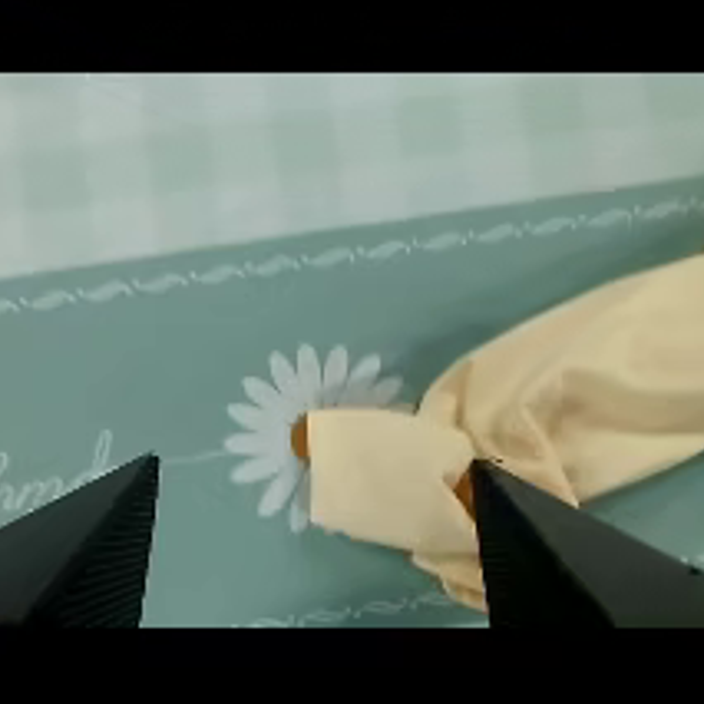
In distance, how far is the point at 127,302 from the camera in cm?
48.6

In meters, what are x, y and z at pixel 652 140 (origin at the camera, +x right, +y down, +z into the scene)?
(0.188, -0.133, 0.506)

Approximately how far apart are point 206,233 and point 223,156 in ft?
0.159

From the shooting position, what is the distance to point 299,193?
494mm

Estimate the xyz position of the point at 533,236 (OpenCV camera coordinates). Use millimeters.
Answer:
(113, -72, 499)

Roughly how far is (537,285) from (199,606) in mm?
288

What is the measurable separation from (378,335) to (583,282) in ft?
0.433

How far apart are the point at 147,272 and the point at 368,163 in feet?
0.502

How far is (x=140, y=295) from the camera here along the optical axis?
0.487 meters

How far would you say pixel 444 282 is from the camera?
0.496 m

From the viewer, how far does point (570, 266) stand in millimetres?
500

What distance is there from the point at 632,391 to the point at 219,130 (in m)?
0.293

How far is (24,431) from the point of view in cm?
48.2

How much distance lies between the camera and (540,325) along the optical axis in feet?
1.564

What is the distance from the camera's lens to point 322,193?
1.621 ft

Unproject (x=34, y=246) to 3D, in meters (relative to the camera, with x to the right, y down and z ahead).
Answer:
(-0.196, -0.065, 0.485)

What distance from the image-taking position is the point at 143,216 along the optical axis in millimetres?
489

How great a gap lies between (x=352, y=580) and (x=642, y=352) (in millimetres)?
221
